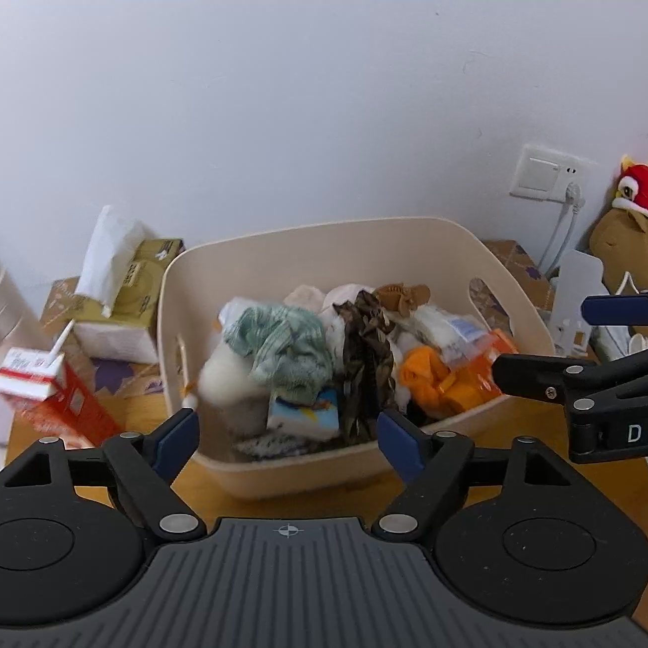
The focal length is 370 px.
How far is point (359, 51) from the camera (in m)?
0.309
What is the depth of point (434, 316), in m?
0.315
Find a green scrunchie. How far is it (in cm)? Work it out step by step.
Pixel: (285, 344)
Opposite edges: (243, 309), (328, 385)
Size in the image = sqrt((328 - 243)^2 + (385 - 309)^2) = 114 px
True size ≈ 8.1 cm
Depth = focal length * true size / size in the image = 370 * 8.1 / 114 = 26.3 cm
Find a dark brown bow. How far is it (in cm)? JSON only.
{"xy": [365, 359], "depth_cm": 26.7}
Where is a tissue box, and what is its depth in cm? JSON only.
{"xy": [131, 299], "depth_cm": 35.2}
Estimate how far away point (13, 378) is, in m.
0.212
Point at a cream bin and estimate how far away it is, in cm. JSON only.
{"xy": [390, 235], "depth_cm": 36.1}
